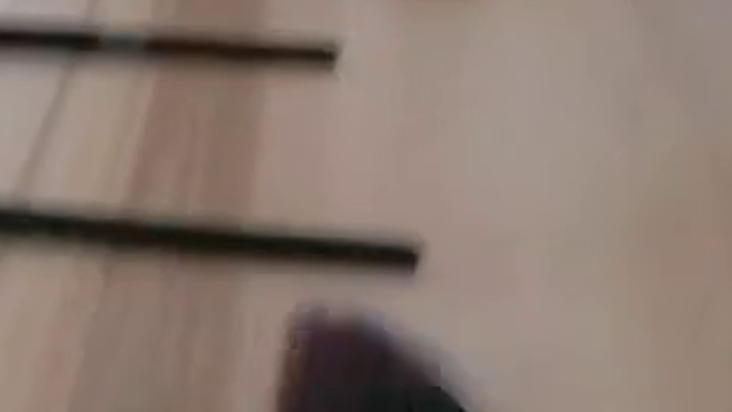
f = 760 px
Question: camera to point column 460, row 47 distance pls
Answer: 21.7 centimeters

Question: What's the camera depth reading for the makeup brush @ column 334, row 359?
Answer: 14.0 centimeters

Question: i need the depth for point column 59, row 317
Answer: 13.9 centimeters

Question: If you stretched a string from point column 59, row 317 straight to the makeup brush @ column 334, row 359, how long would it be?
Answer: 5.3 centimeters

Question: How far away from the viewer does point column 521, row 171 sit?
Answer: 18.3 centimeters

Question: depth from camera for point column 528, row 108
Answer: 20.1 centimeters

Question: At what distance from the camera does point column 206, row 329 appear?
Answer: 14.1 centimeters

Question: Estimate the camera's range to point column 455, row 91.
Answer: 20.2 centimeters

